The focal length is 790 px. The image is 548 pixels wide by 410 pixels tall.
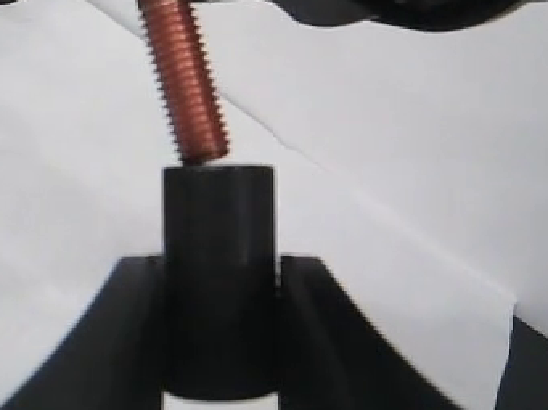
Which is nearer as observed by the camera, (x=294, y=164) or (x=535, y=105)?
(x=535, y=105)

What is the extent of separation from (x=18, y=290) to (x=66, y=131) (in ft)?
0.65

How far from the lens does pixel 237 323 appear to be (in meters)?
0.12

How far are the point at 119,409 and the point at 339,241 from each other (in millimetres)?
676

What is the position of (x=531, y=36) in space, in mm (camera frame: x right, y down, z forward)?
(224, -148, 704)

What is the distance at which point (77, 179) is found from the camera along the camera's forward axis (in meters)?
0.64

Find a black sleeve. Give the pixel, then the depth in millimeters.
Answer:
(220, 283), 114 millimeters

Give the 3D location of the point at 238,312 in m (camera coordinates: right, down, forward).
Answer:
(-0.005, 0.015, 0.115)

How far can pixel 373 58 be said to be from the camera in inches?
30.31

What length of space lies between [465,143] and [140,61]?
342 mm

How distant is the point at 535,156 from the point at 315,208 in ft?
0.67

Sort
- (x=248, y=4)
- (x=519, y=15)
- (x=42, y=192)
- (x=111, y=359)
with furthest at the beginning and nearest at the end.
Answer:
(x=248, y=4) > (x=519, y=15) > (x=42, y=192) > (x=111, y=359)

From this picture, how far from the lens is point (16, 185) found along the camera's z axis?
23.54 inches

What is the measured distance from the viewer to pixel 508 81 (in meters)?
0.73

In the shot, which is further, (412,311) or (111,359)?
(412,311)

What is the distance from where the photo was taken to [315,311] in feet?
0.33

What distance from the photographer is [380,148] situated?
80.9 centimetres

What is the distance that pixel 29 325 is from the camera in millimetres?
507
